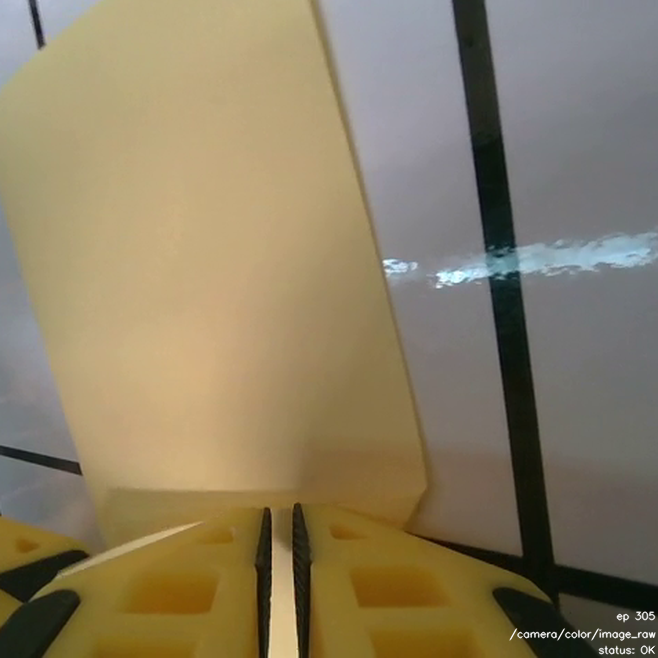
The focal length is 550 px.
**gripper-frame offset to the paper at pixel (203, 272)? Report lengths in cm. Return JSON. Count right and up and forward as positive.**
{"right_cm": -1.5, "up_cm": 3.6, "forward_cm": 3.2}

